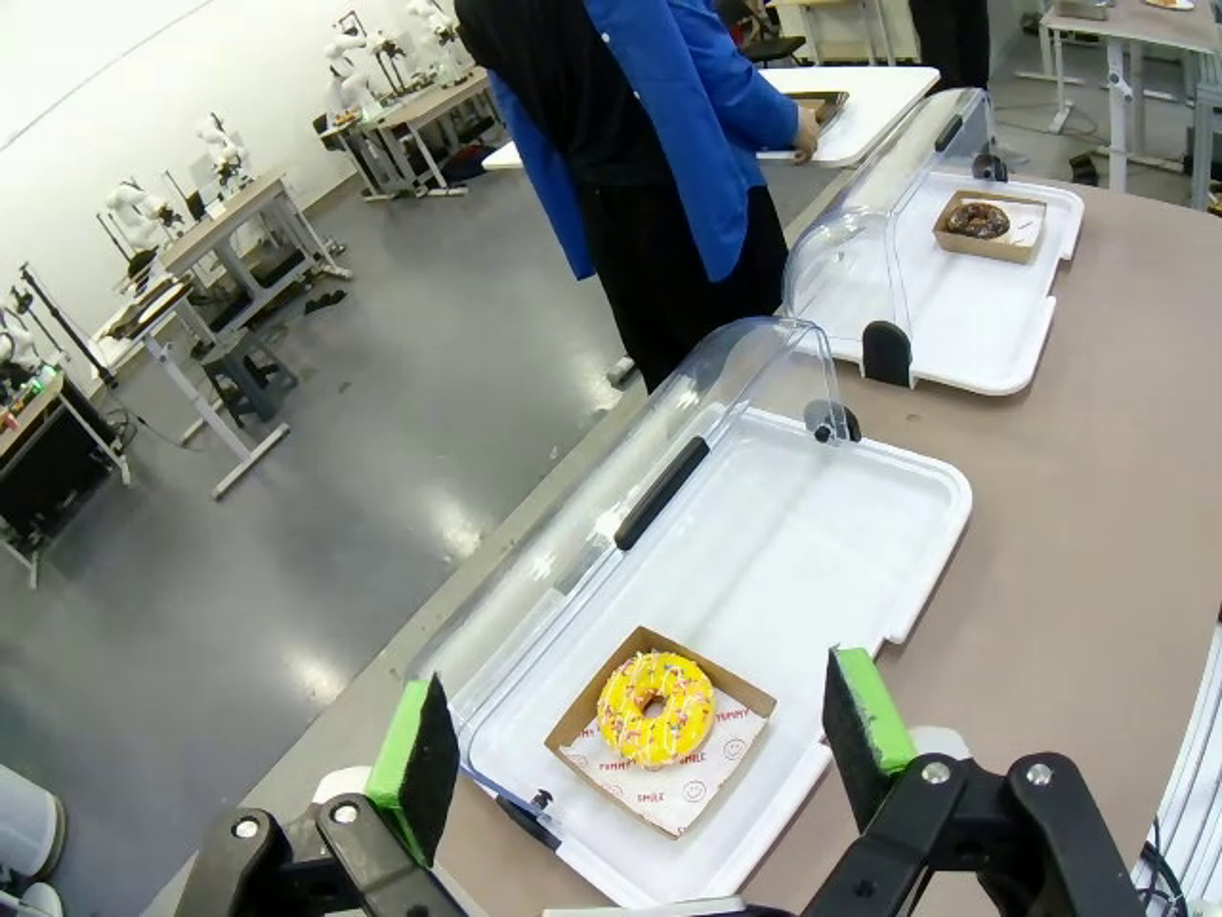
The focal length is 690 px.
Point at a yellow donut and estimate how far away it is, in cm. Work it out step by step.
Position in the image: (659, 740)
Edge pixels: (617, 748), (698, 667)
Span in the image = √((698 - 617)² + (748 - 667)²) = 115 px
Real span ≈ 9.0 cm
Depth = focal length · real span / span in the image = 690 · 9.0 / 115 = 54.0 cm
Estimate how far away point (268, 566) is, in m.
2.402
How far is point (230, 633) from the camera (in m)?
2.223
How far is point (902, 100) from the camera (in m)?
1.225
